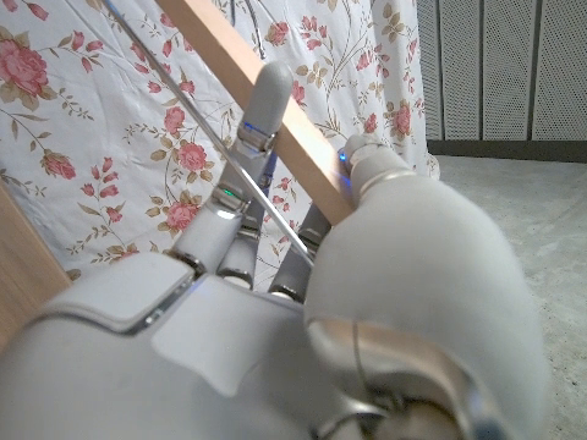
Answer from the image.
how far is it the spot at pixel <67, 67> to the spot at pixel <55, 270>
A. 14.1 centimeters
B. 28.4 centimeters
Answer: B.
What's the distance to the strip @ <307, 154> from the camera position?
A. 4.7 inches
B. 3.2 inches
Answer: A.
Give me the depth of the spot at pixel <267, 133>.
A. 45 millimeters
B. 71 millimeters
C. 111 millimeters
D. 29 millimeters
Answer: C.
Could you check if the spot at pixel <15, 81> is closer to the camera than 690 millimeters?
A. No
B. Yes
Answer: B.
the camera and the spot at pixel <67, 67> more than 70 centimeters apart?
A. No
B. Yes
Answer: A.
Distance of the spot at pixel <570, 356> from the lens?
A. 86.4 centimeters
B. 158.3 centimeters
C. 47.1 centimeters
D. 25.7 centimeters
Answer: C.
